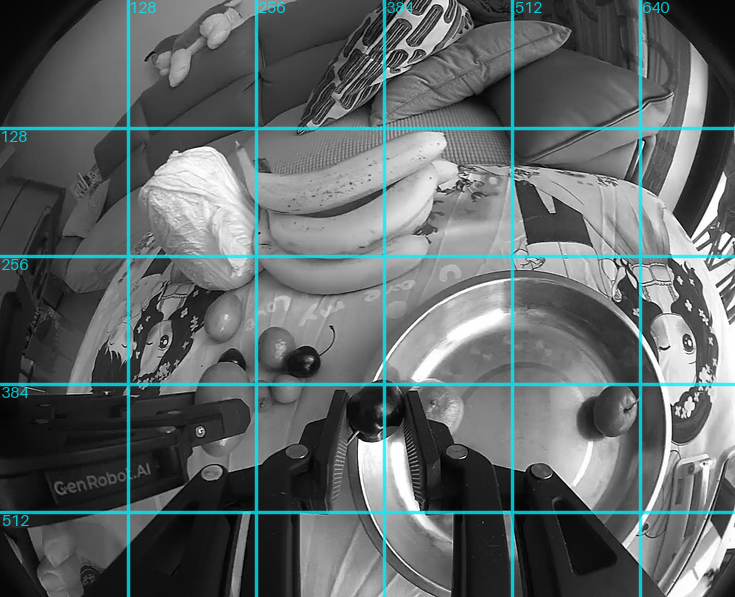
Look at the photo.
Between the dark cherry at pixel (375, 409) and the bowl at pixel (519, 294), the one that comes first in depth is the dark cherry.
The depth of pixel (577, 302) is 16.9 cm.
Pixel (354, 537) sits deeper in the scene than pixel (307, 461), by 7.6 cm.
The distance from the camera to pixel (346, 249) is 22.1 cm.
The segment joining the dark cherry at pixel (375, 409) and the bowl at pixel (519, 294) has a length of 14.7 cm.
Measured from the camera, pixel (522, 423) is 16.5 cm away.
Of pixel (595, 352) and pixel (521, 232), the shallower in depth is pixel (595, 352).
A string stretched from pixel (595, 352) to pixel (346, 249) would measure 21.6 cm.
